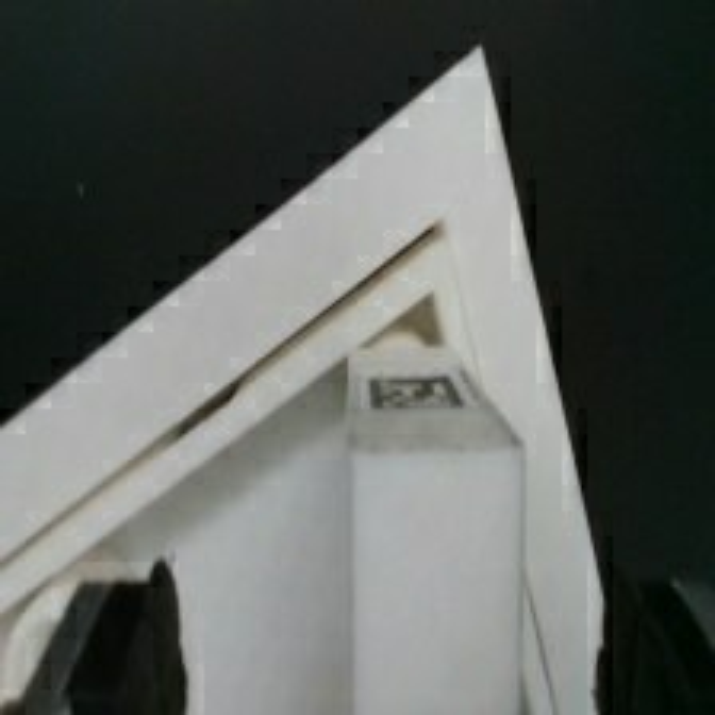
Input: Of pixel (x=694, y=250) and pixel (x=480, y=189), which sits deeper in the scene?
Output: pixel (x=694, y=250)
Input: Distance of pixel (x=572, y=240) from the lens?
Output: 17.4 cm
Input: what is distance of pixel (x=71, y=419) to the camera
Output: 14.8 cm
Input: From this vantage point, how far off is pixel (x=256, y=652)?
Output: 18.2 cm
